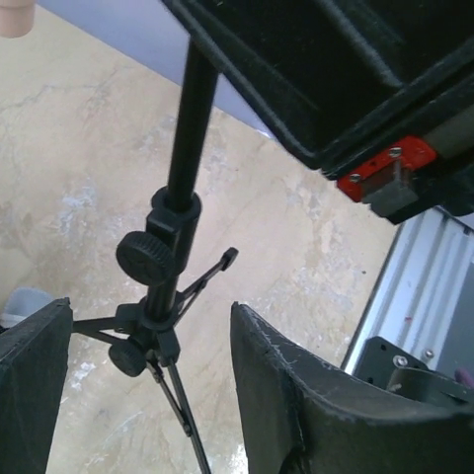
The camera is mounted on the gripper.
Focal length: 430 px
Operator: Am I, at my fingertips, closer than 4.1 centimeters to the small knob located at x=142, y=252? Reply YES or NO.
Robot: YES
